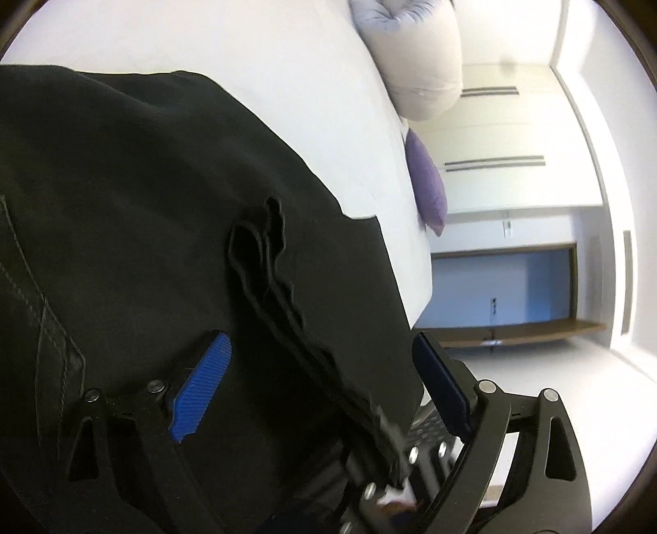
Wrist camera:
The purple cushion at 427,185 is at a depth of 975 millimeters.
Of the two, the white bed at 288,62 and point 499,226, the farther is point 499,226.
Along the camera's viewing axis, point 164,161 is 103 millimeters out.
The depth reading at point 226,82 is 156 millimeters.
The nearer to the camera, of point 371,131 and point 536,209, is point 371,131.
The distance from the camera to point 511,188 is 2070 millimeters.
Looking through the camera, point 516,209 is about 2080 millimeters away.
